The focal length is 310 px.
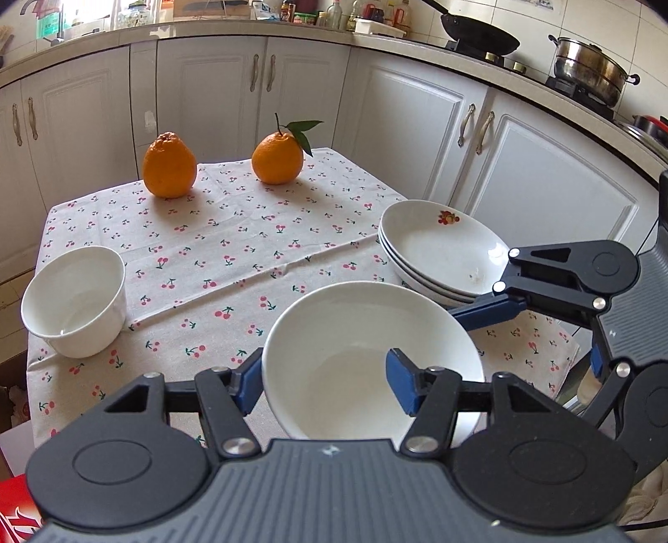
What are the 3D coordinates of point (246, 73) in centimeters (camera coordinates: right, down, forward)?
(-29.3, -72.1, 88.2)

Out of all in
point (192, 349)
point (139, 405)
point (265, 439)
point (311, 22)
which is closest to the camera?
point (139, 405)

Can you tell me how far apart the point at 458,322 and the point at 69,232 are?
0.459 m

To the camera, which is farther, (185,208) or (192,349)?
(185,208)

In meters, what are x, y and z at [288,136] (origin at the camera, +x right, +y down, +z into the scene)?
(-0.064, -0.216, 0.429)

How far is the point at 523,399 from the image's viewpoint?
7.8 cm

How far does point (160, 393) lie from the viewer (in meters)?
0.083

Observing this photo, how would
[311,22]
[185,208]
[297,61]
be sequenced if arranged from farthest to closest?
[311,22]
[297,61]
[185,208]

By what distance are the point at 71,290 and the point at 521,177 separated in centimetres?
98.1

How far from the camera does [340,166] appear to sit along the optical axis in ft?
1.867

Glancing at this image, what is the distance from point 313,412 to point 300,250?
232 millimetres

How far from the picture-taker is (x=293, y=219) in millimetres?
404

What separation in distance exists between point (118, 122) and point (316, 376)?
102.6 cm

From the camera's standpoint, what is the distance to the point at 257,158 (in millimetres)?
433

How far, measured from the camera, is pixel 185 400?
91 mm

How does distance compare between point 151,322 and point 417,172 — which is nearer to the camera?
point 151,322

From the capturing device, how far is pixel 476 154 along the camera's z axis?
81.8 centimetres

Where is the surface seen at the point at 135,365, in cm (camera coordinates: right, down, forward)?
(-16.3, 7.0, 21.5)

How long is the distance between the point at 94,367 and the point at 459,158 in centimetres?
100.2

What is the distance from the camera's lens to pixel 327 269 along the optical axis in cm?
34.3

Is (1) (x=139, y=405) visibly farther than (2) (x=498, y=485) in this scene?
Yes

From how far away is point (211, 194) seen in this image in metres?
0.422

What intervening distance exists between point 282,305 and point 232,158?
99.6 centimetres
